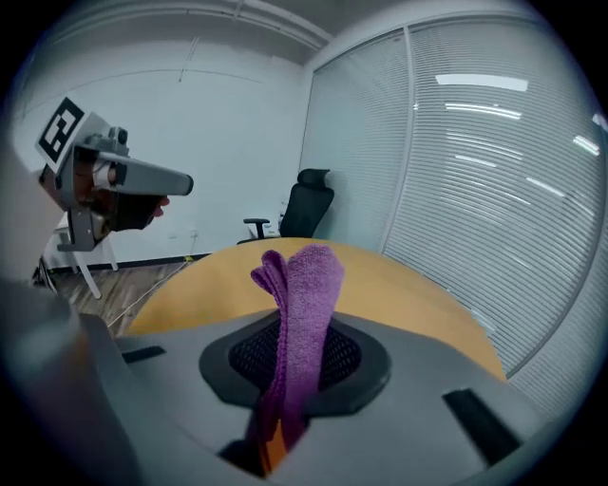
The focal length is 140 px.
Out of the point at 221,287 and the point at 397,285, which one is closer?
the point at 221,287

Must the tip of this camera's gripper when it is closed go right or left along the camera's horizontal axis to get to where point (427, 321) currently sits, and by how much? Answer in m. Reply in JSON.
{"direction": "right", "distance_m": 0.372}

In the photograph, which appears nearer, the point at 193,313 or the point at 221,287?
the point at 193,313

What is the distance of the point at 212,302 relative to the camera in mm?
289

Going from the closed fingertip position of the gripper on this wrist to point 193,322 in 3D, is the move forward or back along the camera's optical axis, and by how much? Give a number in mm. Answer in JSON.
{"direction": "forward", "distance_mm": 122}

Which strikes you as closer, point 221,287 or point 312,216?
point 221,287

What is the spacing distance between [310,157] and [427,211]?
120.2 cm

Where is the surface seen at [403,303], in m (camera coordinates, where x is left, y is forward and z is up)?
(-0.316, 0.378, -0.200)

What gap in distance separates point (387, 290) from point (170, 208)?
6.473ft

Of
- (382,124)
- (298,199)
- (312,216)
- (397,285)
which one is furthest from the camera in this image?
(298,199)

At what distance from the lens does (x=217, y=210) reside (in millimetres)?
1503

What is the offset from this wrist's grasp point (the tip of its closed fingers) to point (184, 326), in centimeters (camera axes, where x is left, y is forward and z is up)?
(23.0, 10.6, -11.9)

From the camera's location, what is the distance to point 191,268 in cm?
37.5

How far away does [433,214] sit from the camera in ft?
1.90

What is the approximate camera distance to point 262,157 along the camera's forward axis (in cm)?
147.7

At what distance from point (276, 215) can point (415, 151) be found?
163.6 centimetres

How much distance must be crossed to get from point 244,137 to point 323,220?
1245mm

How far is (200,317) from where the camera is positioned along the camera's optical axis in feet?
0.80

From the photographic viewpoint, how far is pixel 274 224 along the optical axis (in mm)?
1870

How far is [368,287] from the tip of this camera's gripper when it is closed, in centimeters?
41.6

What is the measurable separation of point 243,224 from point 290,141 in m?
1.17

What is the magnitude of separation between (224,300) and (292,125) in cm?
189.1

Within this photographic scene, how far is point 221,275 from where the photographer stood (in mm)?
380

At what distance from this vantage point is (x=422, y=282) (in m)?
0.51

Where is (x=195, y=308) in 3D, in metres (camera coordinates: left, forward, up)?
(0.240, 0.257, -0.153)

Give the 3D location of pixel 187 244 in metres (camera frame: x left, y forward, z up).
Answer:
(1.401, 1.468, -0.051)

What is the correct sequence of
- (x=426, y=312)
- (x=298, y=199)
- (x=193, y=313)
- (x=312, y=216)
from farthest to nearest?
(x=298, y=199), (x=312, y=216), (x=426, y=312), (x=193, y=313)
